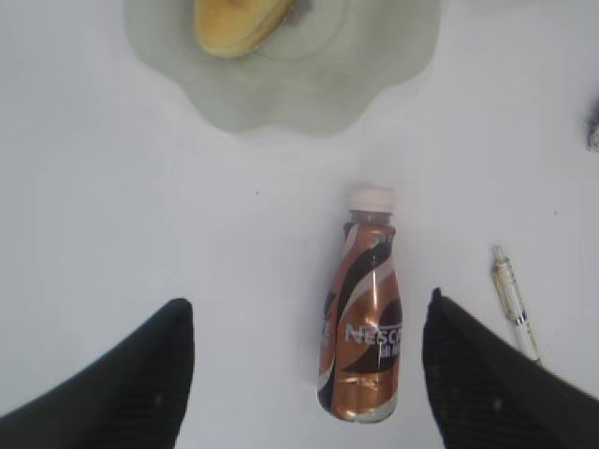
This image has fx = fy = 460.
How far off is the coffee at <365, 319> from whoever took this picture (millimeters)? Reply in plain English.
The range from the camera to the coffee at <365, 319> is 310 mm.

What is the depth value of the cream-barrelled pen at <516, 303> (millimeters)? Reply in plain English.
Along the camera's viewing axis, the cream-barrelled pen at <516, 303> is 359 mm out.

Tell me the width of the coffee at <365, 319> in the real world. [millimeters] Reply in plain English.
Side to side, the width of the coffee at <365, 319> is about 53 mm.

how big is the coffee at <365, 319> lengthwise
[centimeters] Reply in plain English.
The estimate for the length of the coffee at <365, 319> is 15.9 cm.

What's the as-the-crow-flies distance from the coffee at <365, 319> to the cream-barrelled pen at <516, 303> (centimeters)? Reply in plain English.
The direct distance between the coffee at <365, 319> and the cream-barrelled pen at <516, 303> works out to 13.2 cm.

